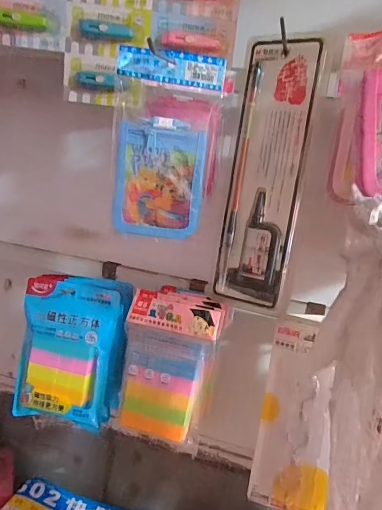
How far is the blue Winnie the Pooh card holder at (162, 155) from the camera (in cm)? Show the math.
Edge pixels: (171, 49), (152, 237)
Real size ≈ 18.6 cm
Size in the image = sqrt((171 - 152)^2 + (237 - 49)^2) = 189 px
Focal length ≈ 380 px
Distance from the camera = focal length * real size / size in the image = 380 * 18.6 / 189 = 37.4 cm
